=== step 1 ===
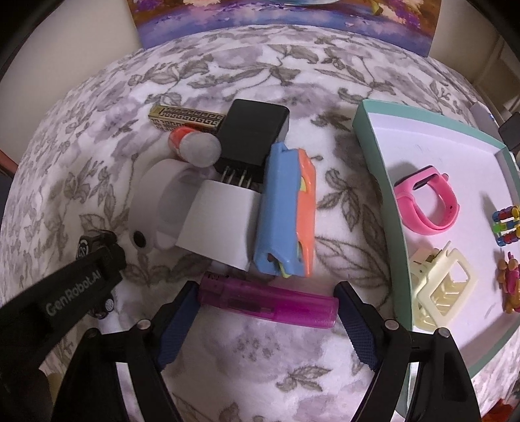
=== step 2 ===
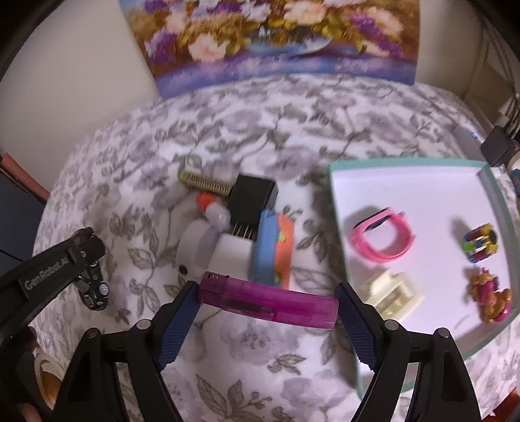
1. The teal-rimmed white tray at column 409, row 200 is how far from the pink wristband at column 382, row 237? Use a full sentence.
Between the pink wristband at column 382, row 237 and the teal-rimmed white tray at column 409, row 200, the distance is 6.6 centimetres.
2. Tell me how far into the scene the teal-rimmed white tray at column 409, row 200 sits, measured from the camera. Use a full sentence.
The teal-rimmed white tray at column 409, row 200 is at a depth of 19.0 centimetres.
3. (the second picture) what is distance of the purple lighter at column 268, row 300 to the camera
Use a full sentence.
The distance between the lens and the purple lighter at column 268, row 300 is 10.0 centimetres.
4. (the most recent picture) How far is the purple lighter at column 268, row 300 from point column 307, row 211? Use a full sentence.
A straight line from the purple lighter at column 268, row 300 to point column 307, row 211 would be 13.0 centimetres long.
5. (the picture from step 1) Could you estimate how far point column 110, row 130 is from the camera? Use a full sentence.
Judging by eye, point column 110, row 130 is 18.5 centimetres from the camera.
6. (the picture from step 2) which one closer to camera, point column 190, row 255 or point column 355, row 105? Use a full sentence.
Measured from the camera, the closer of point column 190, row 255 and point column 355, row 105 is point column 190, row 255.
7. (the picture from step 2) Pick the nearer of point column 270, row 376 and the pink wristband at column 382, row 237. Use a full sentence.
Comparing how far point column 270, row 376 and the pink wristband at column 382, row 237 are from the camera, the nearer is point column 270, row 376.
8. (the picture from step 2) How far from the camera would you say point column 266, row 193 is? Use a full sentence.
Looking through the camera, point column 266, row 193 is about 19.9 centimetres away.
